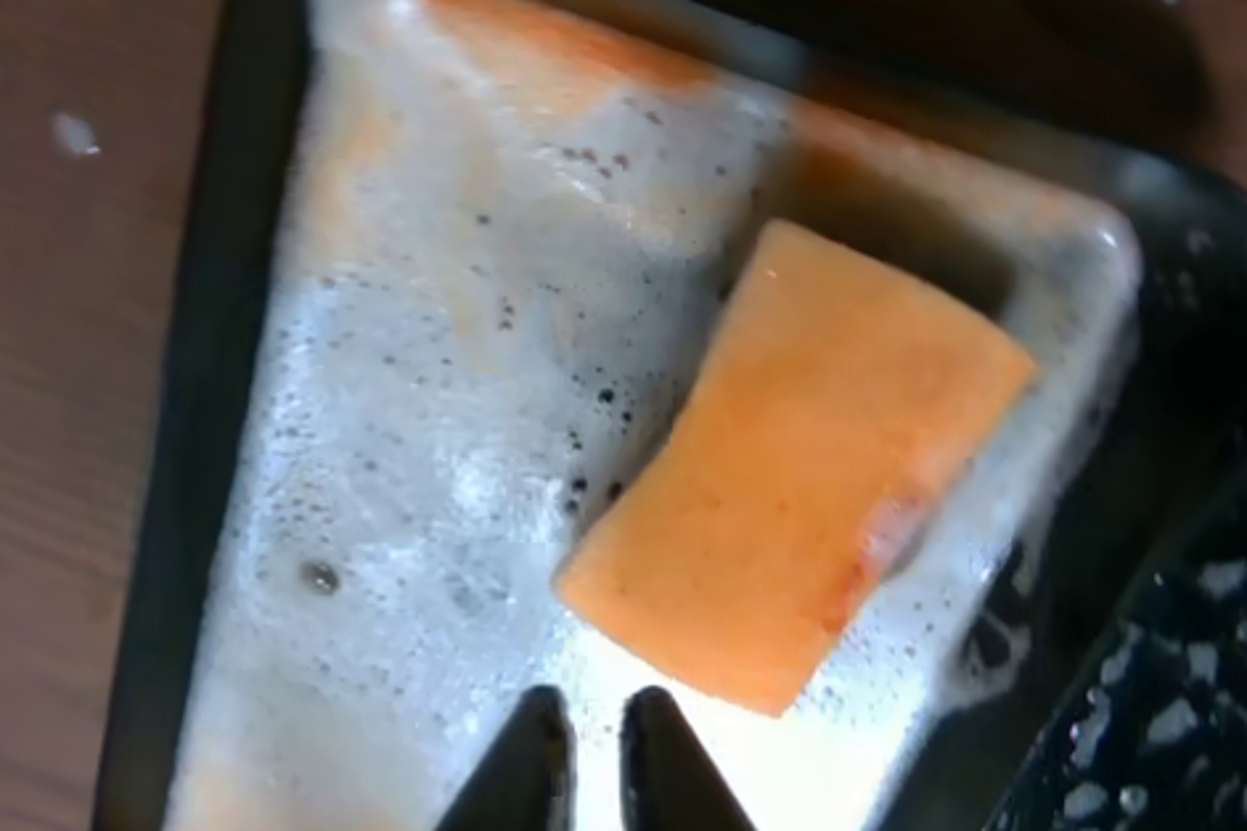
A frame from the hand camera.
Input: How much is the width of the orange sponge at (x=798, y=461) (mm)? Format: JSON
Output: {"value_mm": 52}
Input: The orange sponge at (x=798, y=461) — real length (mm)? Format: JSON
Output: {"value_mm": 93}
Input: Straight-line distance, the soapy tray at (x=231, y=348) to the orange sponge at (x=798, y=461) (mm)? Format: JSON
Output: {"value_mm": 126}
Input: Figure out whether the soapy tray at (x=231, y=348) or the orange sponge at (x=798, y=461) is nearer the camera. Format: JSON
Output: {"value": "orange sponge"}
